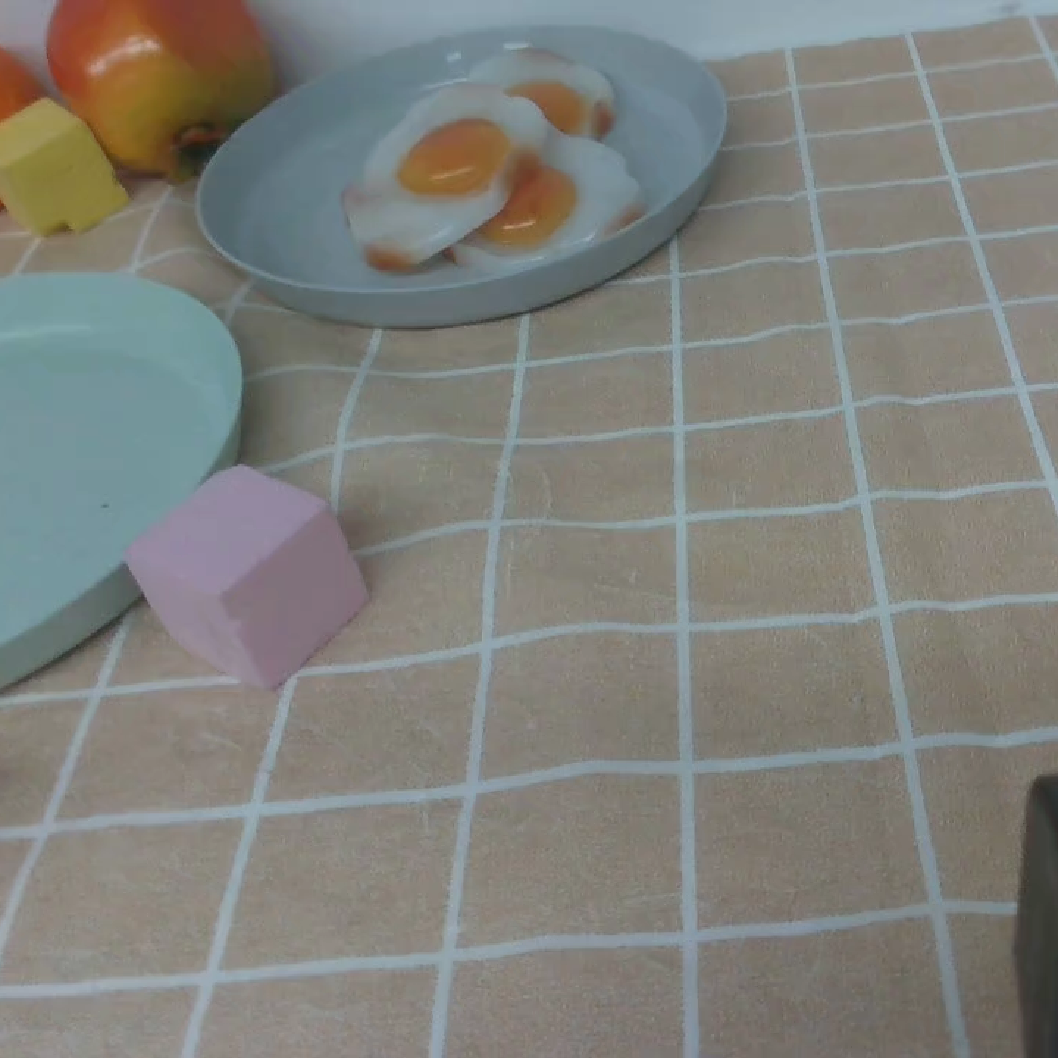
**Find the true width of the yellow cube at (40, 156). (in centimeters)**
3.9

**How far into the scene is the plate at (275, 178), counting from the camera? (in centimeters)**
49.3

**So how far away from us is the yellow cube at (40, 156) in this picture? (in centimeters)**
47.6

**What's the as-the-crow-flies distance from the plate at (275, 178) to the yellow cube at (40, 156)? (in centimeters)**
8.0

